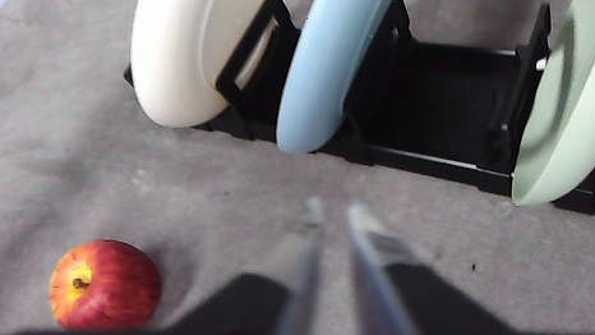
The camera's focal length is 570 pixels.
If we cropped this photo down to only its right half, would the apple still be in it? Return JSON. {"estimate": "no"}
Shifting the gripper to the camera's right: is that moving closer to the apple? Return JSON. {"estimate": "no"}
